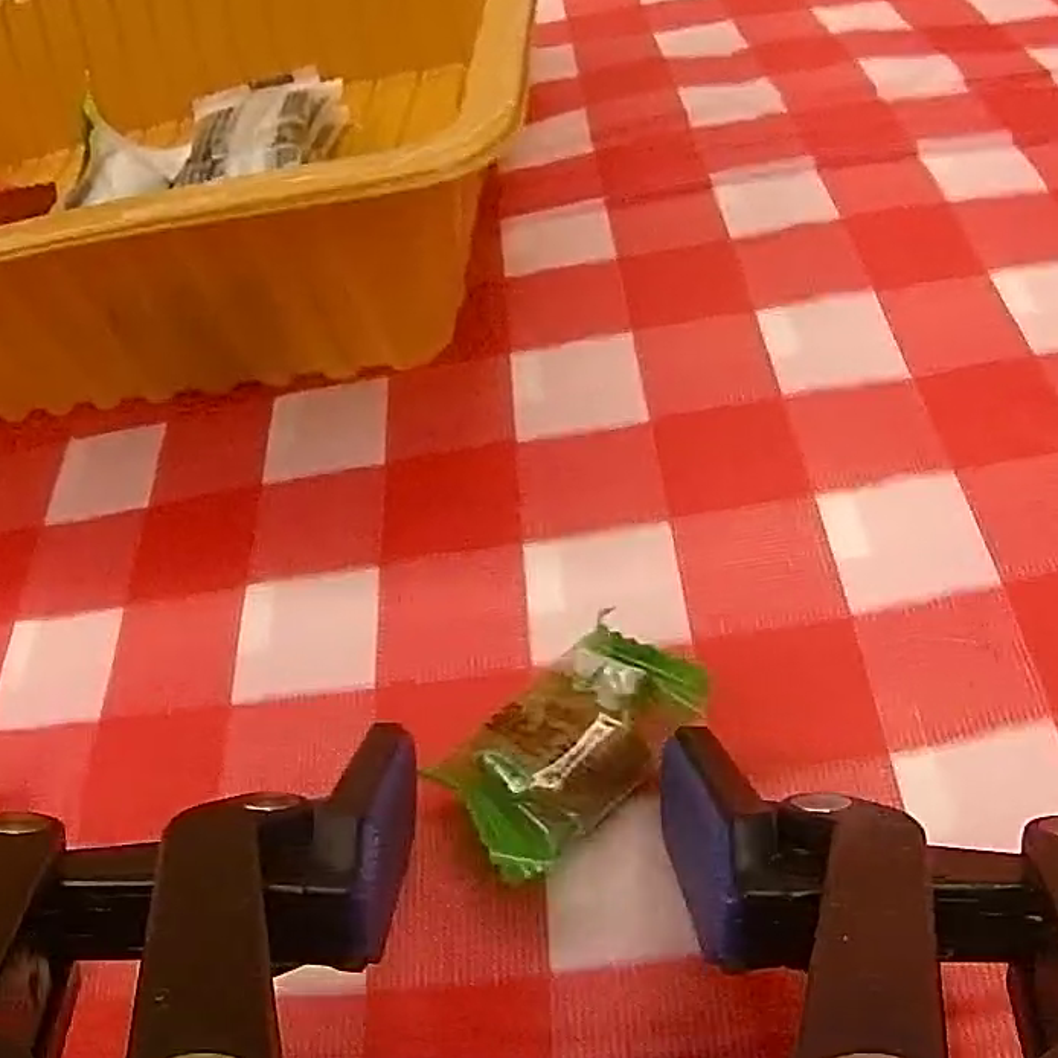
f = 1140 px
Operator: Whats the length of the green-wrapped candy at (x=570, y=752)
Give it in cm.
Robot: Probably 4.1 centimetres.
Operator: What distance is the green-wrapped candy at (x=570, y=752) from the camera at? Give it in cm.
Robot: Estimated at 15.5 centimetres.
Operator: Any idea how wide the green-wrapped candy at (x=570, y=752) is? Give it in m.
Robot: Approximately 0.022 metres.
